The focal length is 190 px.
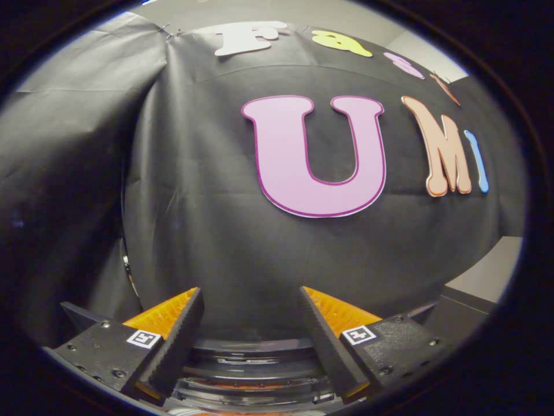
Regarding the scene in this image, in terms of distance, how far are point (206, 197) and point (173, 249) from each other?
0.134 metres

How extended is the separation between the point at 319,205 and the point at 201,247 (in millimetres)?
234

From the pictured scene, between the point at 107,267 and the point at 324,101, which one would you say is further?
the point at 324,101

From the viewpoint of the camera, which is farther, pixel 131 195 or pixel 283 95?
pixel 283 95

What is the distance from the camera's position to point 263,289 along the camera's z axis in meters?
0.338

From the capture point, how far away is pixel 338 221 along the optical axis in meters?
0.336

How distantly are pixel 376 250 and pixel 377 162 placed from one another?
7.80 inches

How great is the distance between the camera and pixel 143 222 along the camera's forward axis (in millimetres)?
299

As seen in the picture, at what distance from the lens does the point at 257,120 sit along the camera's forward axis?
13.37 inches

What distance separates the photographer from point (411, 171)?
332 millimetres

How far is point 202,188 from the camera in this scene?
33.5 centimetres

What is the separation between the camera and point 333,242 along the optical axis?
0.335 m

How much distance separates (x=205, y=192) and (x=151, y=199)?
10.7cm

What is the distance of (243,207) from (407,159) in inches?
14.60

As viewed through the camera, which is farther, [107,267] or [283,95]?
[283,95]

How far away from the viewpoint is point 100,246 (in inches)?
9.16

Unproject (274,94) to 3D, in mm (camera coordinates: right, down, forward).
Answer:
(3, -281, 340)

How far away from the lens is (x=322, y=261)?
1.102 ft

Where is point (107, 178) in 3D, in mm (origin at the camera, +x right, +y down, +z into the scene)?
(-301, -66, 233)

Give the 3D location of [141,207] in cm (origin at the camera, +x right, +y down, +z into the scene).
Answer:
(-25.7, -0.3, 29.4)

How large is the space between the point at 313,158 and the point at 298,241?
0.177 metres
